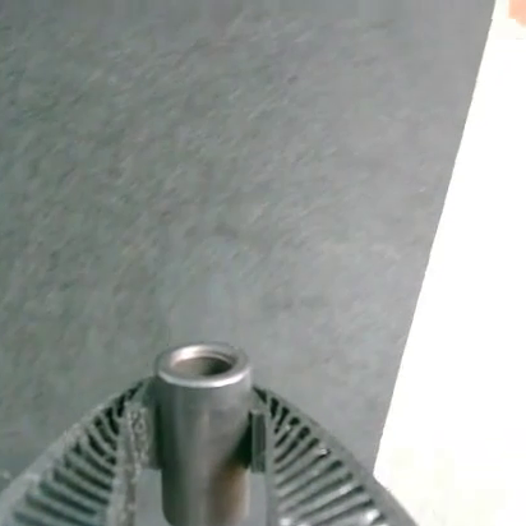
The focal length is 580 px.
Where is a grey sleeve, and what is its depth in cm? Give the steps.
Location: (203, 470)
Endpoints: (154, 441), (248, 437)
Size in pixels = sqrt((248 - 154)^2 + (441 - 437)^2) = 94 px
True size: about 2.0 cm
Distance from the camera = focal length * true size / size in pixels = 580 * 2.0 / 94 = 12.3 cm
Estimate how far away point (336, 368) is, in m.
0.230
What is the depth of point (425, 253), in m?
0.251
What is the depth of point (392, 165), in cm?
25.7
